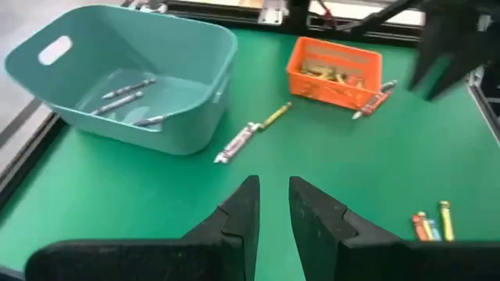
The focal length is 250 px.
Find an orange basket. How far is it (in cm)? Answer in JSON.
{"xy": [356, 62], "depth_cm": 47.6}
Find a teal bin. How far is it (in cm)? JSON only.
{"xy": [108, 47], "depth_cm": 44.3}
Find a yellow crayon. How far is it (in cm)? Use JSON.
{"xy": [282, 110], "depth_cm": 43.5}
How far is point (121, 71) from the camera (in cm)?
47.5
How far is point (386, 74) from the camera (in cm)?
51.0
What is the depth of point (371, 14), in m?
0.54
